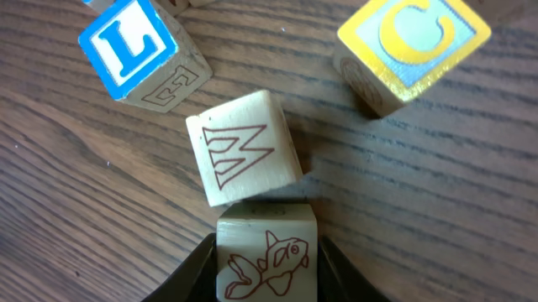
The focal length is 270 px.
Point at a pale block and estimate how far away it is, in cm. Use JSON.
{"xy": [247, 160], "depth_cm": 8.3}
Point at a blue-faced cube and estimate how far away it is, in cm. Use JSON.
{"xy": [139, 47], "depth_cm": 9.1}
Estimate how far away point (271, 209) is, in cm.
9.6
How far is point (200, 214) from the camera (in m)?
0.118
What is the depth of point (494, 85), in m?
0.096
